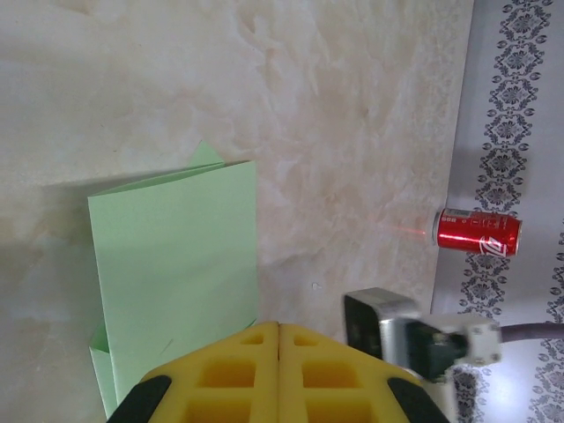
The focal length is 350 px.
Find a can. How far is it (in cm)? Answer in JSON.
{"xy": [480, 233], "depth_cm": 51.3}
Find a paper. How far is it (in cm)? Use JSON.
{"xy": [174, 235], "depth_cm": 15.5}
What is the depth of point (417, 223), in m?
0.484
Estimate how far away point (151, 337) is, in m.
0.149
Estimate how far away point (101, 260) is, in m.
0.130
